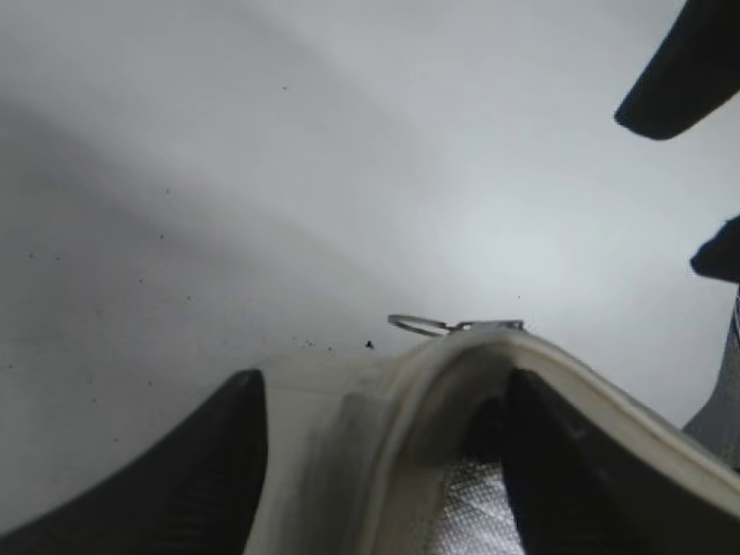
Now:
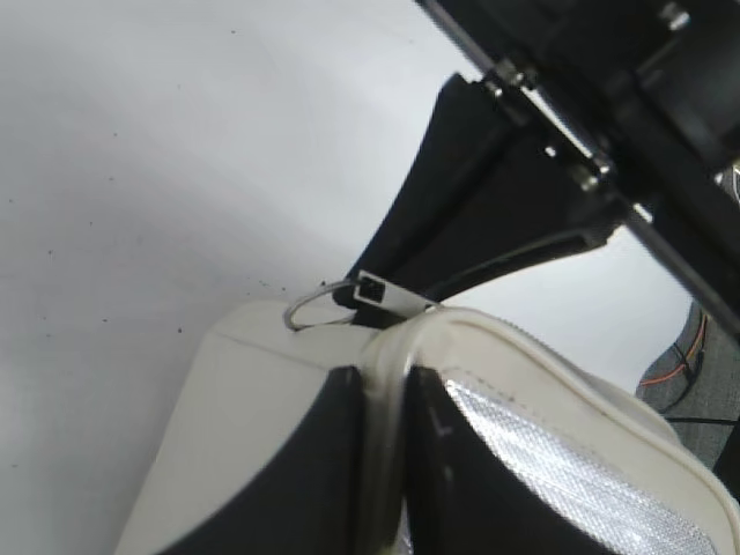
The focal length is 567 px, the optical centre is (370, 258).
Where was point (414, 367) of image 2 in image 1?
moved
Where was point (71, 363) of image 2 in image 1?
[129, 422]
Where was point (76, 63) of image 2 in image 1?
[145, 108]
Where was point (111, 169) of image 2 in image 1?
[176, 218]
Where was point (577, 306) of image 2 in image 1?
[621, 365]
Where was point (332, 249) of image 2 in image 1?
[389, 303]
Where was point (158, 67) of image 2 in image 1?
[226, 115]
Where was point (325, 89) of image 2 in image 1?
[385, 140]
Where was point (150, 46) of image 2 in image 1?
[219, 93]
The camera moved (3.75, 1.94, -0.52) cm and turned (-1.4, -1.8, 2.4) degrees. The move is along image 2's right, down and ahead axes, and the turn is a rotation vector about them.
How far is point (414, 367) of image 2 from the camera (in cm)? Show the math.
In image 1: it moved, so can't triangulate
Depth by eye: about 11.6 cm
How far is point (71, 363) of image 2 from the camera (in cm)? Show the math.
In image 1: (129, 422)
Lens distortion: small
Without the rotation = (129, 422) rotated by (1.4, 1.8, -2.4) degrees = (158, 415)
Shift in x = 158 - 71 = 87 px
Pixels from centre = 158 - 370 = -212 px
Depth = (focal length * move right - pixels from centre * move ahead) / shift = (567 * 3.75 - (-212) * (-0.52)) / 87 = (2126.25 - 110.24) / 87 = 2016.01 / 87 = 23.2 cm
